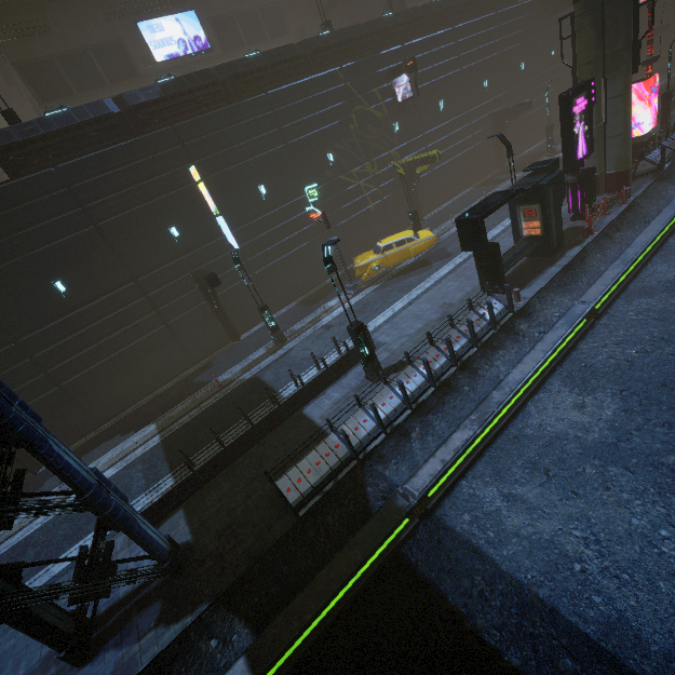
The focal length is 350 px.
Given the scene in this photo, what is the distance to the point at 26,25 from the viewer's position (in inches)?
1036

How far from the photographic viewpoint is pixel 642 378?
34.0 ft

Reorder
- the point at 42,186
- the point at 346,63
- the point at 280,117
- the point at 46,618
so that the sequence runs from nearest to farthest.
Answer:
the point at 46,618 < the point at 42,186 < the point at 280,117 < the point at 346,63

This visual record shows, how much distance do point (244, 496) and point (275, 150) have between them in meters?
19.7

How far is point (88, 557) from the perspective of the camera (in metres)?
8.83

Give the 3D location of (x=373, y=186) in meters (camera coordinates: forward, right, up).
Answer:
(26.05, 2.67, 11.42)

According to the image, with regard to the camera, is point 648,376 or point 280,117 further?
point 280,117

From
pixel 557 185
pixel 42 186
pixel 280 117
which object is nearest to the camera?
pixel 557 185

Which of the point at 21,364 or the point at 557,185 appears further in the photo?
the point at 21,364

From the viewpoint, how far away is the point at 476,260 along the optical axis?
590 inches

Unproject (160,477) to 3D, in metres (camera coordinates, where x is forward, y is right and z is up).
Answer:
(13.40, -6.87, -5.44)

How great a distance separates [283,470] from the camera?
37.0 feet

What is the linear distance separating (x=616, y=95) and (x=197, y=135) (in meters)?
21.4

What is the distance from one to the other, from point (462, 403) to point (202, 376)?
14361mm

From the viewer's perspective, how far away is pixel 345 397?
43.3 feet

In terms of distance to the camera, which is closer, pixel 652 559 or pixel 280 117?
pixel 652 559

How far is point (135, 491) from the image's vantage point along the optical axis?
43.5 ft

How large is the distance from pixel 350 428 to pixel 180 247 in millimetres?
15260

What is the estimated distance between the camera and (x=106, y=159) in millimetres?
16980

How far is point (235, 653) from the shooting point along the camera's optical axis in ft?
26.9

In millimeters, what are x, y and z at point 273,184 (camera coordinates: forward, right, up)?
(22038, -4088, 9805)

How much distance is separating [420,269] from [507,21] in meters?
28.0

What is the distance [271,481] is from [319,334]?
32.7 ft
